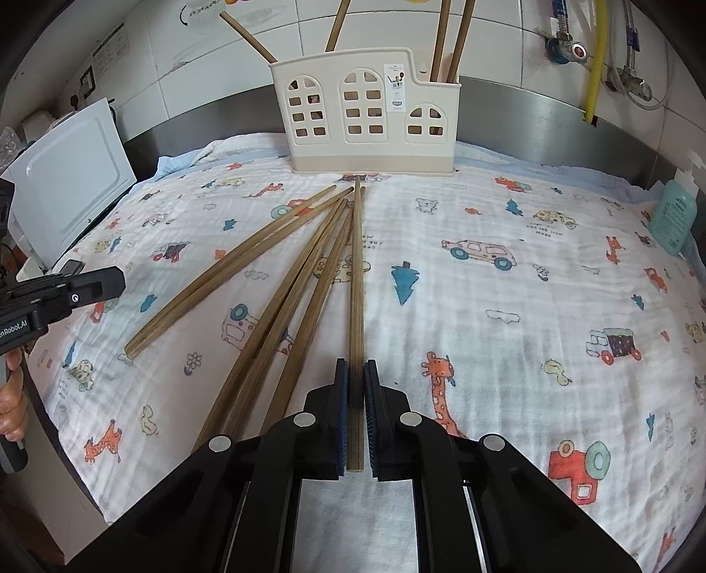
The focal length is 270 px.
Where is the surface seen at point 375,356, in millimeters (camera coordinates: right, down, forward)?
(12, 29, 135)

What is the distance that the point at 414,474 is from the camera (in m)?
0.07

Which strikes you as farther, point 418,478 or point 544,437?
point 544,437

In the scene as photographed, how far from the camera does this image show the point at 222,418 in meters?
0.12

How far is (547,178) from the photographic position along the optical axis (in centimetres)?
26.6

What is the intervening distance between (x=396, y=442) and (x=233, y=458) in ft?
0.16

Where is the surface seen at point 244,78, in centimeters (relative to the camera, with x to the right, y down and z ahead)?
(-18.4, -38.0, 32.2)

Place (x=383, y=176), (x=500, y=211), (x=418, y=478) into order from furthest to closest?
1. (x=383, y=176)
2. (x=500, y=211)
3. (x=418, y=478)

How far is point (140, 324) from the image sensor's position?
16.4 centimetres

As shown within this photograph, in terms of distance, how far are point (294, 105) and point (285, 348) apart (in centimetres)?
25.1

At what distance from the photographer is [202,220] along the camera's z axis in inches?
9.82

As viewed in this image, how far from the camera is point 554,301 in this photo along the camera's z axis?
14.4 centimetres

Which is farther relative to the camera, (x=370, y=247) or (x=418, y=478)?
(x=370, y=247)

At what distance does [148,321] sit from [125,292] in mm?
68

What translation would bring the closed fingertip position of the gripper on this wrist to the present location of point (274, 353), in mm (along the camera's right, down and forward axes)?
(-43, -8, 10)

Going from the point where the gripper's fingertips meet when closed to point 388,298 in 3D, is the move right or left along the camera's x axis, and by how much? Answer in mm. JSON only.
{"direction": "right", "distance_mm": 20}

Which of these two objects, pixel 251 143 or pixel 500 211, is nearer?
pixel 500 211

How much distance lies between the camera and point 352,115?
9.00 inches

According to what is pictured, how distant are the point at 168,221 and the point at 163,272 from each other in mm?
110

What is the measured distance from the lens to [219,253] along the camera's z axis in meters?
0.21

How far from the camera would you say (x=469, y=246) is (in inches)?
7.22

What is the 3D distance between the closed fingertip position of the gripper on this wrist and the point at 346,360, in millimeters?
9

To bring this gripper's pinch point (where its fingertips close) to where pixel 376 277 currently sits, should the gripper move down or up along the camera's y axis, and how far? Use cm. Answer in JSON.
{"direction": "up", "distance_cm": 5.0}

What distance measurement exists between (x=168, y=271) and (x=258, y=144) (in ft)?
0.93

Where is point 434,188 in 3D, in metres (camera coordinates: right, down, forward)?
(0.081, -0.110, 0.244)

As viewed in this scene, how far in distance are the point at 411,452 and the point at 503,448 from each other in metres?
0.03

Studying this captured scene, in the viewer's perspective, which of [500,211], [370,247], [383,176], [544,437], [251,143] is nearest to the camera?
[544,437]
